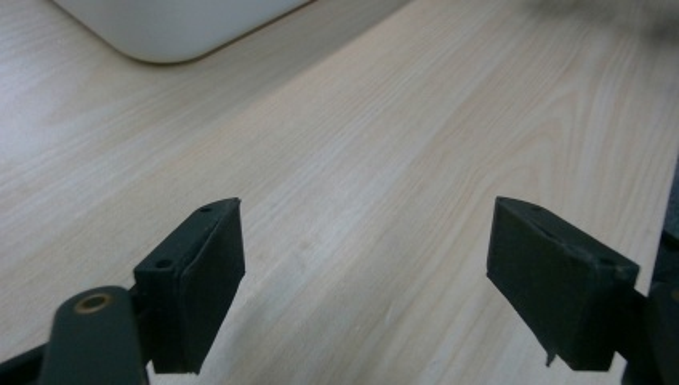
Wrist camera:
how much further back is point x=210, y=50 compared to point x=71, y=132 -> About 3.2 cm.
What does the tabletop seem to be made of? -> Light wood or wood-effect laminate
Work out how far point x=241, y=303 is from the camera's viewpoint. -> About 12.3 cm.
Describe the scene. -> Two dark gripper fingers are held open over a pale wood-grain surface. Part of a smooth white object with rounded corners shows at the top left, and the space between the fingers is empty.
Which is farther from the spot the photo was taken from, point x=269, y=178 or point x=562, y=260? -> Point x=269, y=178.
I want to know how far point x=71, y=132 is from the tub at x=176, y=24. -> About 6.7 cm.
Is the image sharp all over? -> No, the top right is blurry
